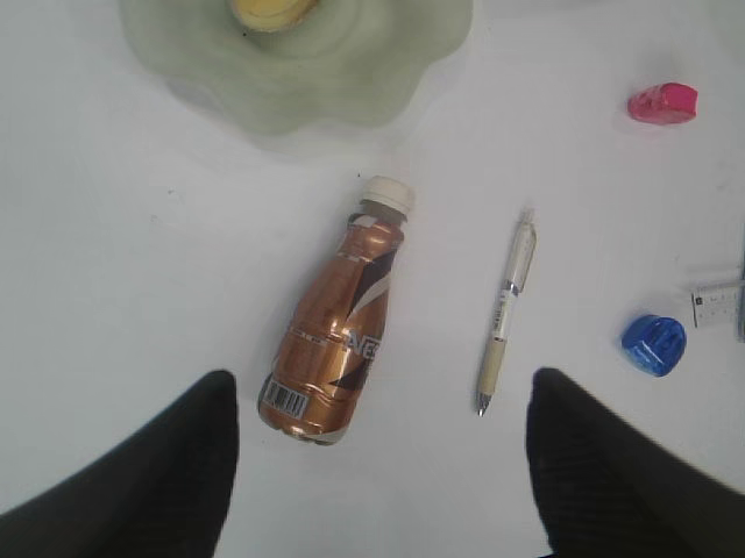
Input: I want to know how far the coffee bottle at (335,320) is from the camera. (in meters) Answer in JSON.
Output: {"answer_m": 0.333}
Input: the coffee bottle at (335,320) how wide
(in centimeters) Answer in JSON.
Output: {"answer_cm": 5.4}
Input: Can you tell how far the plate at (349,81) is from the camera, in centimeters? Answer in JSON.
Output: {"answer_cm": 38.5}
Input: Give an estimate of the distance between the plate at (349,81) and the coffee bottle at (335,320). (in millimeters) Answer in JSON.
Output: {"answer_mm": 163}
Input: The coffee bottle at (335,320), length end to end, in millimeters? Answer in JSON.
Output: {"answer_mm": 163}
